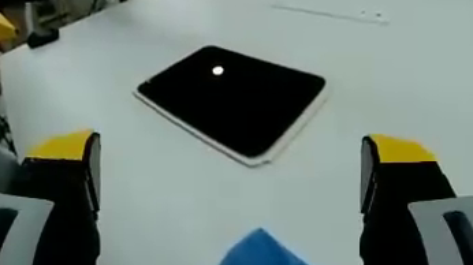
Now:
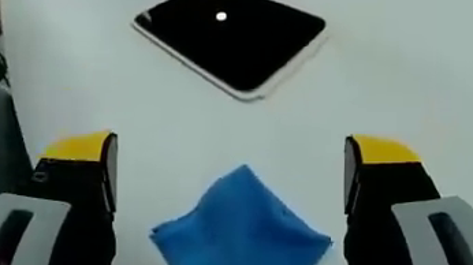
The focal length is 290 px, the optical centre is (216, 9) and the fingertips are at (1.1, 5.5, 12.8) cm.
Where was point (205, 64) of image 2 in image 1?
[210, 132]
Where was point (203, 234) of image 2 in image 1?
out of view
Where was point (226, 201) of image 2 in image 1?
[244, 262]
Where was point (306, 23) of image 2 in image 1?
[307, 84]
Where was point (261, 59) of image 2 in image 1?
[266, 124]
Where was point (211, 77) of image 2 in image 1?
[217, 144]
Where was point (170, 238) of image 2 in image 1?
out of view
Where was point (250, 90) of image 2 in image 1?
[257, 156]
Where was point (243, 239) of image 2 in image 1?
out of view
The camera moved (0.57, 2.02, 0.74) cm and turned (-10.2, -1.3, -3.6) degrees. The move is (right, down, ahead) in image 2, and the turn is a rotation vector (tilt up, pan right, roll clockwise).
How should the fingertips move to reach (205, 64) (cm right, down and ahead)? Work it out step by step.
Match in image 1: (210, 132)
Lens distortion: too large to triangulate
Depth by eye ≈ 30.7 cm
Right of the camera ≈ -1.2 cm
Down from the camera ≈ 6.0 cm
Offset = (right, down, depth) - fingertips = (-1.2, 6.0, 30.7) - (1.1, 5.5, 12.8) = (-2.3, 0.5, 17.9) cm
Would closing now pinch that exact spot? no
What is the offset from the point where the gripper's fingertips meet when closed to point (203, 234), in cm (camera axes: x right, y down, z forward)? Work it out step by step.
Match in image 1: out of view, so can't triangulate
Depth by eye ≈ 13.9 cm
Right of the camera ≈ -0.9 cm
Down from the camera ≈ 13.9 cm
Offset = (right, down, depth) - fingertips = (-0.9, 13.9, 13.9) - (1.1, 5.5, 12.8) = (-2.0, 8.4, 1.1) cm
Would closing now pinch that exact spot? no
